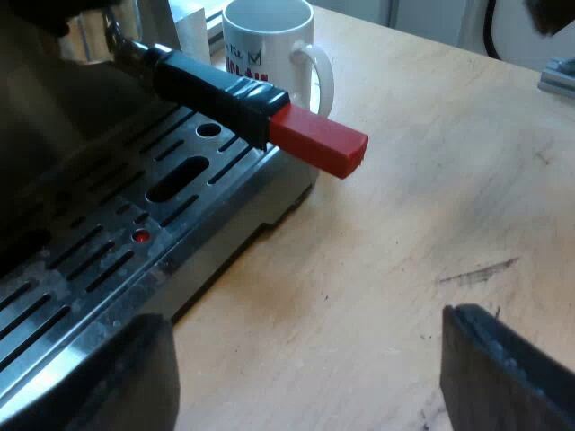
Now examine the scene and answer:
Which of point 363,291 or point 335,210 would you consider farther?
point 335,210

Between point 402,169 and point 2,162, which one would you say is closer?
point 2,162

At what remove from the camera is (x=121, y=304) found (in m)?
0.307

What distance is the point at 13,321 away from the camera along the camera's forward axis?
0.294 m

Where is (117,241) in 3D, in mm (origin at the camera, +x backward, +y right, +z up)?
(-337, -109, -8)

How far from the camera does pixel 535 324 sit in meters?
0.368

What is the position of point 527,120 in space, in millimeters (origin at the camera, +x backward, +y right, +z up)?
(-535, 227, 105)

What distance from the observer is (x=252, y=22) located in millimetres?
515

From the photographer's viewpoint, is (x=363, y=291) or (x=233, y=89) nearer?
(x=233, y=89)

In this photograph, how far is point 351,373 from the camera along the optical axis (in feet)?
1.114

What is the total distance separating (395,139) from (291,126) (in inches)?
10.55

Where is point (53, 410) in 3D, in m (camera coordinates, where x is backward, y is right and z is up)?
(-0.080, -0.035, -0.027)

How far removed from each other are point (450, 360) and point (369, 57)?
553 mm

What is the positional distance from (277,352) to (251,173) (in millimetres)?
125

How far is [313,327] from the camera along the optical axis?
1.191 ft

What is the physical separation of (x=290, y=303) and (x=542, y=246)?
0.655 ft

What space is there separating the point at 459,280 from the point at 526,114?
239 mm

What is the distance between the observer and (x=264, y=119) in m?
0.263

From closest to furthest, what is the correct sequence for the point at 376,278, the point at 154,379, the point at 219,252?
the point at 154,379 → the point at 219,252 → the point at 376,278

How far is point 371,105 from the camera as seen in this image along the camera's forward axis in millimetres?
549

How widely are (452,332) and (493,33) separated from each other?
153.4 cm

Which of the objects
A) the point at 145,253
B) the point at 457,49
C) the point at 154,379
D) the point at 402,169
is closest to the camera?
the point at 154,379

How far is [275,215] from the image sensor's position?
0.408 metres
